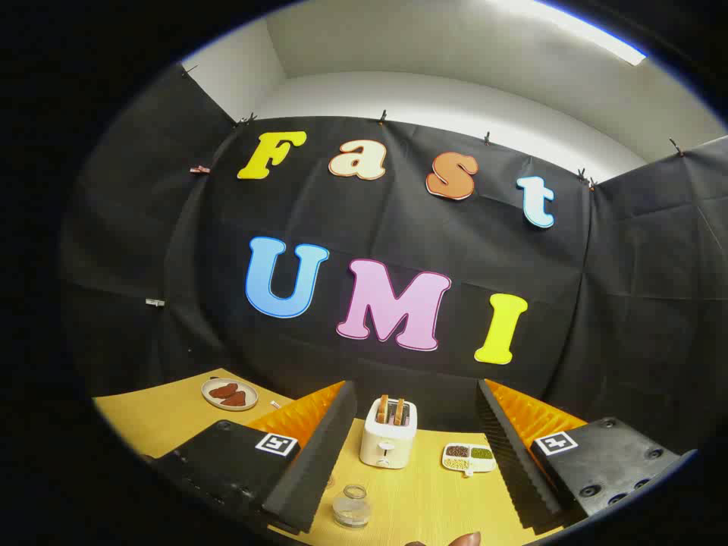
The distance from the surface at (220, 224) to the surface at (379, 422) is 1.042 m.
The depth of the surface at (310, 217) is 0.885 m.
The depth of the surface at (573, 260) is 0.707 m.
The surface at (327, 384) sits 0.791 m from the camera.
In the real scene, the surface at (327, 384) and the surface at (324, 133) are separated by 1.165 m, point to point.
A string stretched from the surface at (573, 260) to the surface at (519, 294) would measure 0.308 m.
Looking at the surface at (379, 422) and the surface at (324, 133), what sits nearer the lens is the surface at (379, 422).
